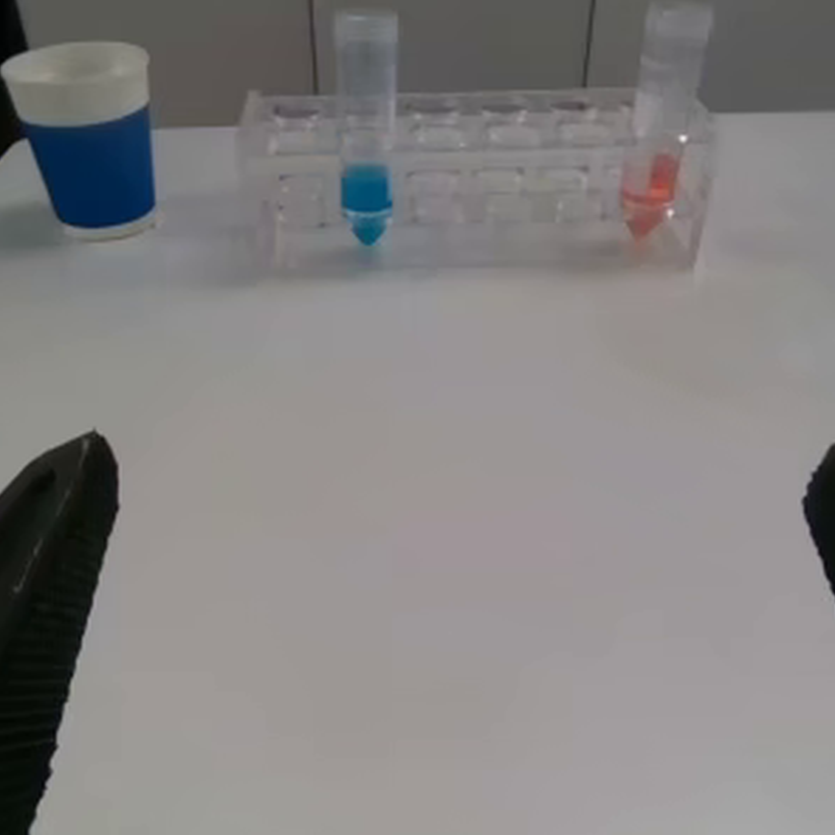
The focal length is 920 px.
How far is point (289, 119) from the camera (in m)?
0.494
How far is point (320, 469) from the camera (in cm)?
36.3
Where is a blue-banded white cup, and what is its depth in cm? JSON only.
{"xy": [74, 83], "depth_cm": 46.2}
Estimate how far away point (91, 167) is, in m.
0.496
